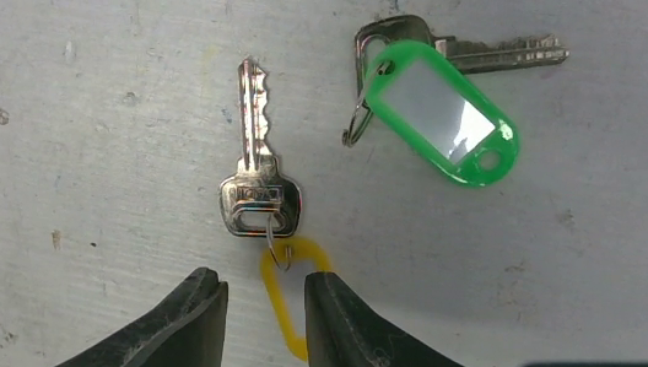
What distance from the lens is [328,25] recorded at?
14.2cm

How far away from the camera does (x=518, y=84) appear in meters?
0.145

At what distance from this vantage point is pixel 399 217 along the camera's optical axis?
0.161 metres

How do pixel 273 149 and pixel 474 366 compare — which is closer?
pixel 273 149

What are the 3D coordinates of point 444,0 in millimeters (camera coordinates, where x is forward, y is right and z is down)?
(138, 30, -45)

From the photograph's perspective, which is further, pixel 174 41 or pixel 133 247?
pixel 133 247

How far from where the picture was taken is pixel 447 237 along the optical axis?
0.532ft

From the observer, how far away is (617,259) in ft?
0.530

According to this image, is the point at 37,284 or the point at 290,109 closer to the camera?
the point at 290,109

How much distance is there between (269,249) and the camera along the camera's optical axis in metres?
0.167

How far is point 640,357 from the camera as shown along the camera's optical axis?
6.84 inches

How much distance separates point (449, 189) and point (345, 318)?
70mm

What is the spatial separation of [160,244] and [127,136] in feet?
0.121

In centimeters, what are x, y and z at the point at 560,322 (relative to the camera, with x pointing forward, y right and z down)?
(17.1, 7.3, 4.3)

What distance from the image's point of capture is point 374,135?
152mm

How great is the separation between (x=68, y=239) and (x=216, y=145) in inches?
2.51

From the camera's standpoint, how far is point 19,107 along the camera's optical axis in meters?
0.154

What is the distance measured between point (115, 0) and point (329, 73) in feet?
0.201

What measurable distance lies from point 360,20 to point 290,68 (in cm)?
2.2

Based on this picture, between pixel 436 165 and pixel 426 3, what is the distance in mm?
42

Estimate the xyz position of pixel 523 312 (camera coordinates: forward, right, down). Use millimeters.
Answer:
(170, 62, 40)
